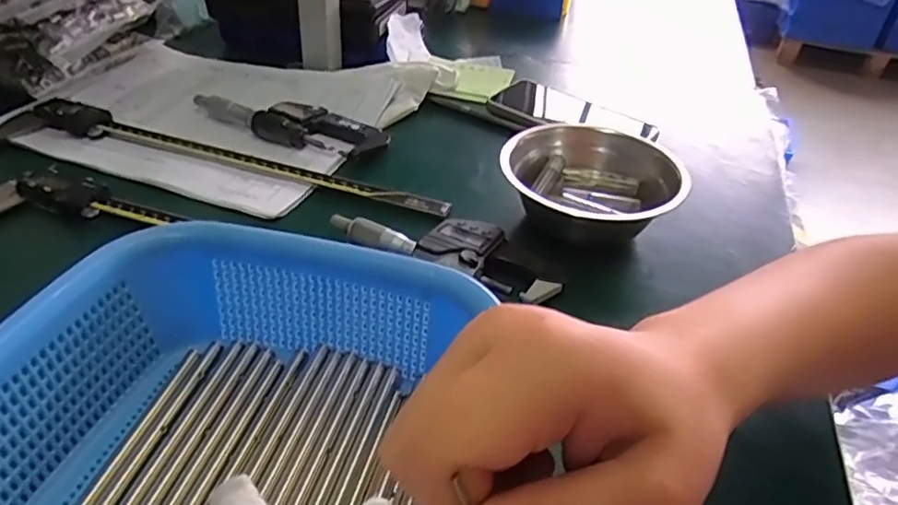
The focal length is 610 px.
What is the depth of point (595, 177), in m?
0.407
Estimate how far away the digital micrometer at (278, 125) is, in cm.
52.3
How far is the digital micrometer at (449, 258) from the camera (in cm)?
40.0
